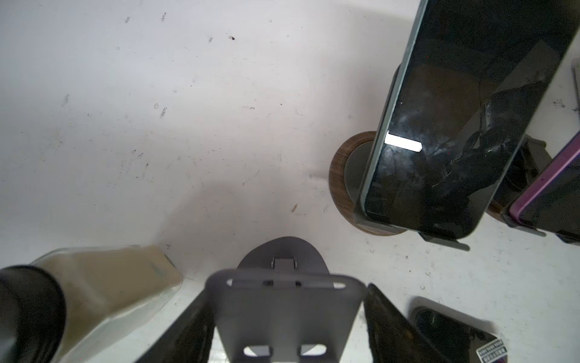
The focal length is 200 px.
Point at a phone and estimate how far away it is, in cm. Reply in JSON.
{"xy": [486, 50], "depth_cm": 9.9}
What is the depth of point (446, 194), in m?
0.120
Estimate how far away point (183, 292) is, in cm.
16.6
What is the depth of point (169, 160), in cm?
19.3
